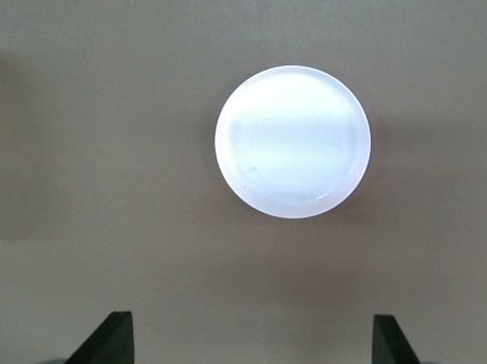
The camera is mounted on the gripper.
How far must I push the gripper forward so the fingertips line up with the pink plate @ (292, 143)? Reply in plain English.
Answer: About 34.1 cm, forward only.
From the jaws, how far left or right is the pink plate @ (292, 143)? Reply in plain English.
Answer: My estimate is 2.5 cm right.
